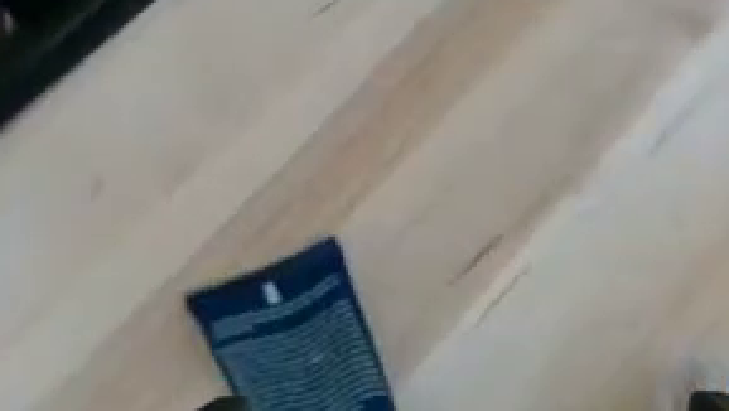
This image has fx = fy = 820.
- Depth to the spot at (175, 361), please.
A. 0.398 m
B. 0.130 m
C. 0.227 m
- C.
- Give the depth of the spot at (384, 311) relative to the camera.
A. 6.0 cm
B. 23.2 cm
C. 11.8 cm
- B.
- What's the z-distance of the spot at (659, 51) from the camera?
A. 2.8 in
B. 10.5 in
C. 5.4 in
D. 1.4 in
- B.
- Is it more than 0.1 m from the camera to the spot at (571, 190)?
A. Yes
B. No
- A.
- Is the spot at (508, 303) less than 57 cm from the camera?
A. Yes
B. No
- A.
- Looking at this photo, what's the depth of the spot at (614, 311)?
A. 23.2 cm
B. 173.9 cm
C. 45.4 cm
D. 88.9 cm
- A.
